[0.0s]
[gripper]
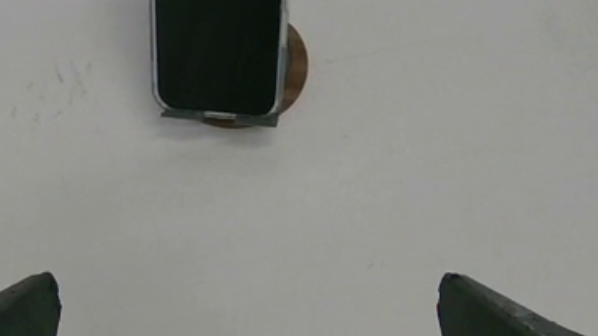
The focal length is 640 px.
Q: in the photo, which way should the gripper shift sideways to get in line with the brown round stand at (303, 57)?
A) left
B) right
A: B
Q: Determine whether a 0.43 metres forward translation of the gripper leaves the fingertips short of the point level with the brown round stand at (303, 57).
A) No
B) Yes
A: A
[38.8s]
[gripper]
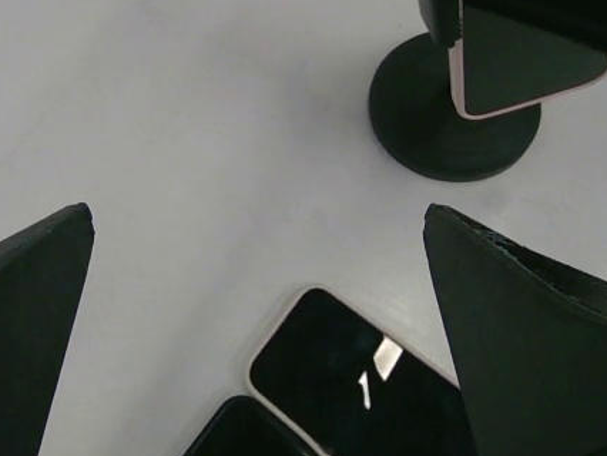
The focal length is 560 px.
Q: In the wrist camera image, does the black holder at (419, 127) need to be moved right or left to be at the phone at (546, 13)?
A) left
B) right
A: B
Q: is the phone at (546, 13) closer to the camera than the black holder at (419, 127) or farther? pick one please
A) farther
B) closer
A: B
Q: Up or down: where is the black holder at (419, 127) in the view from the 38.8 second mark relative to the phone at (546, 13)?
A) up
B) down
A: B
